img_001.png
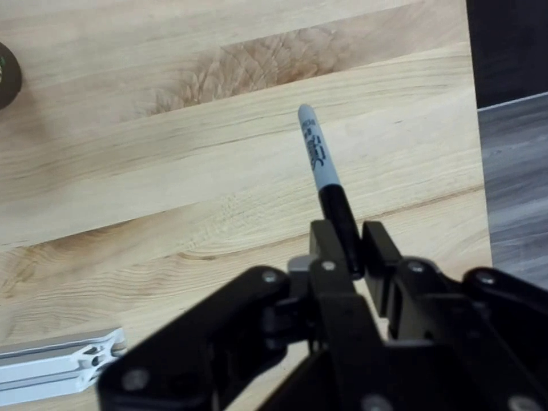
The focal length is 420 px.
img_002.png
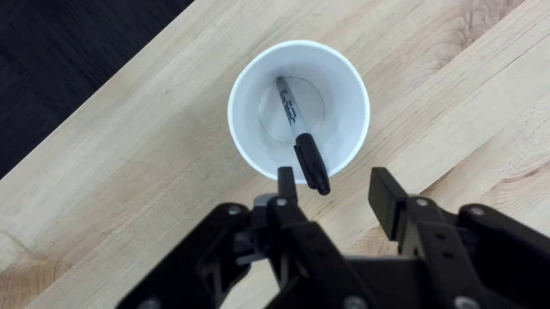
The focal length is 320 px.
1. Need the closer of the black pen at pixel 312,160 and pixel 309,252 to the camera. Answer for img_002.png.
Pixel 309,252
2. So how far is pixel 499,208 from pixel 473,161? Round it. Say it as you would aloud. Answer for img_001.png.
One hundred twenty centimetres
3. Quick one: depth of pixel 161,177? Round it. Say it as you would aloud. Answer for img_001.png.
Thirty-eight centimetres
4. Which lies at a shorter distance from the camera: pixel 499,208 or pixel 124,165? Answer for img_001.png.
Pixel 124,165
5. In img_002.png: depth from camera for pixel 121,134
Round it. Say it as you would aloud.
Thirty centimetres
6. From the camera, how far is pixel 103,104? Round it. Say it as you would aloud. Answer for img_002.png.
Thirty centimetres
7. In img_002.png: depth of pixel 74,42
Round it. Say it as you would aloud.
One hundred twelve centimetres
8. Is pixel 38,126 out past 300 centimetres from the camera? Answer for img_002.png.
No
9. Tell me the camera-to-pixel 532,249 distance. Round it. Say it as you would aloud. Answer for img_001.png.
One hundred fifty-two centimetres
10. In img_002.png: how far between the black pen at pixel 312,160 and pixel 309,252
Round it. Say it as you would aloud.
Eleven centimetres
